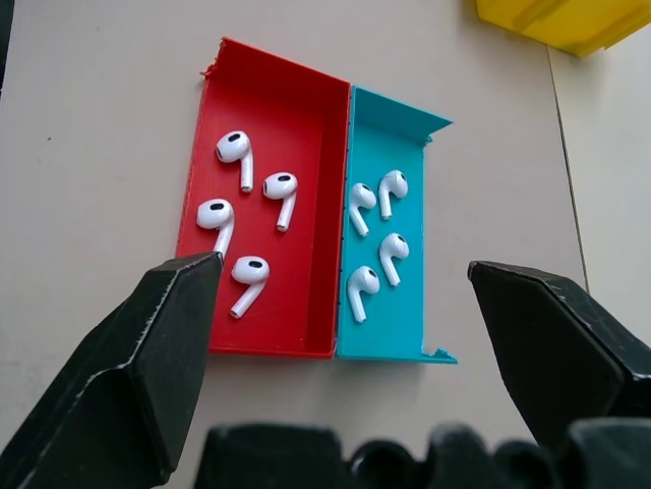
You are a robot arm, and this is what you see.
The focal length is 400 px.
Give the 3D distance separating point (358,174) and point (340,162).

Approximately 1.4 inches

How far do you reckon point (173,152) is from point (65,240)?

Approximately 2.6 inches

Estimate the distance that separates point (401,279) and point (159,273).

Approximately 7.3 inches

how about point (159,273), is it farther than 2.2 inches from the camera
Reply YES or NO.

YES

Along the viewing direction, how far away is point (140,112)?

Approximately 8.0 inches

